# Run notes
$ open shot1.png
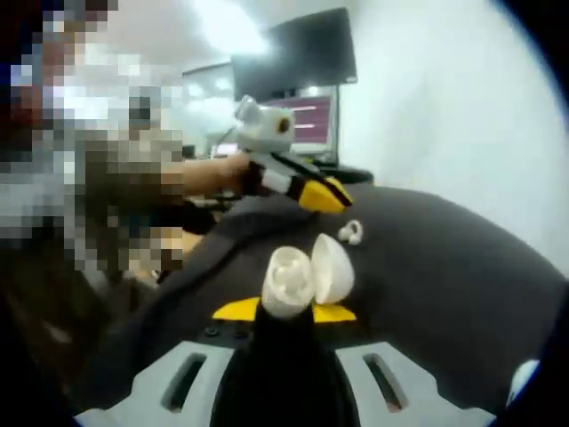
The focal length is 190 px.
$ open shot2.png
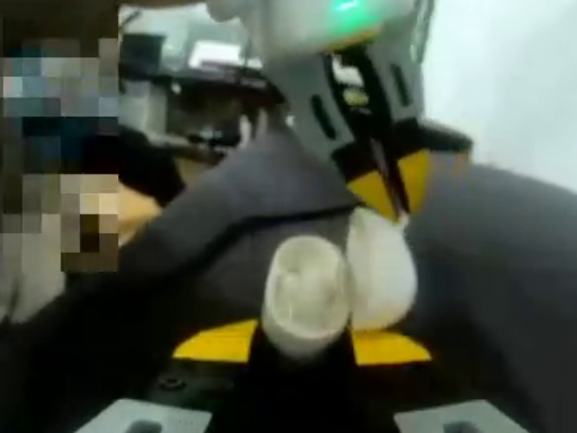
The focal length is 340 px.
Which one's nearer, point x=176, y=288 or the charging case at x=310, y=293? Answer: charging case at x=310, y=293
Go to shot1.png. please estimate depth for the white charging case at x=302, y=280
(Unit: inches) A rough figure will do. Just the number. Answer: 4
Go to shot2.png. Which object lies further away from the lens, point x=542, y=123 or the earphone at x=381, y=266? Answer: point x=542, y=123
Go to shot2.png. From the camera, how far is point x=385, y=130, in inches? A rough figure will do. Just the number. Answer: 7
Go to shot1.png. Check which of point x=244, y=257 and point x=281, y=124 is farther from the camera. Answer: point x=281, y=124
